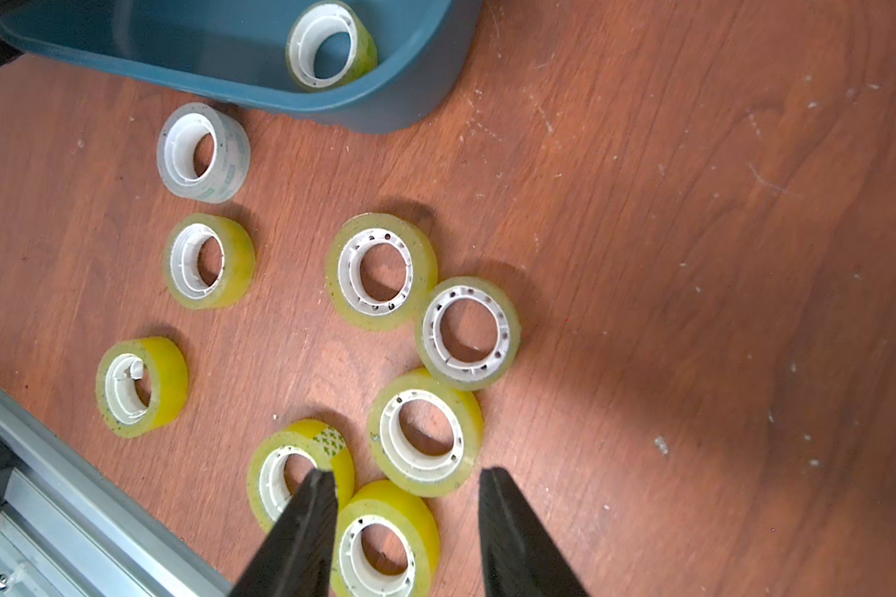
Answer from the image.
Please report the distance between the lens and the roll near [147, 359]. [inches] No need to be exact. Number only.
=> 9
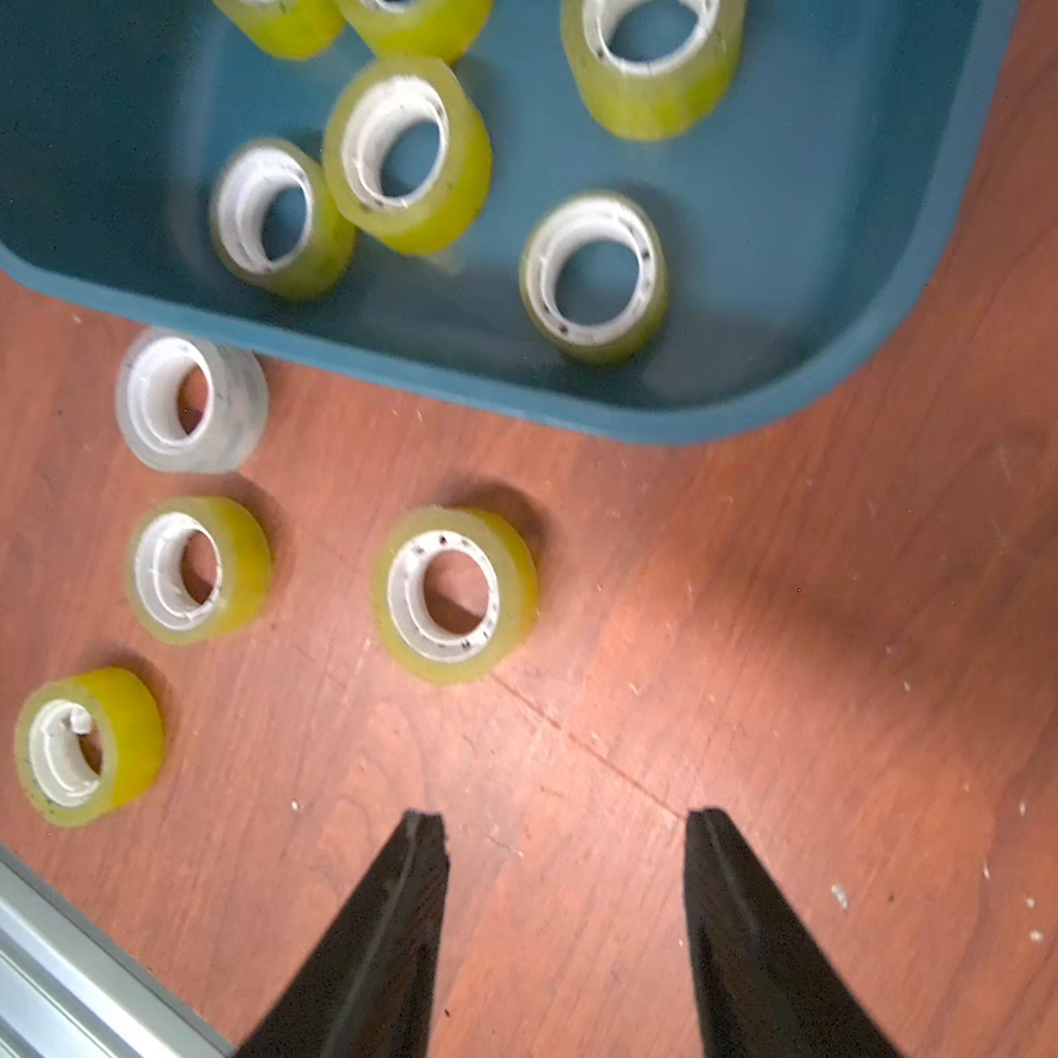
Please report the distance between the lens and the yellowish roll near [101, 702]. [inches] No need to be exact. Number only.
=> 8
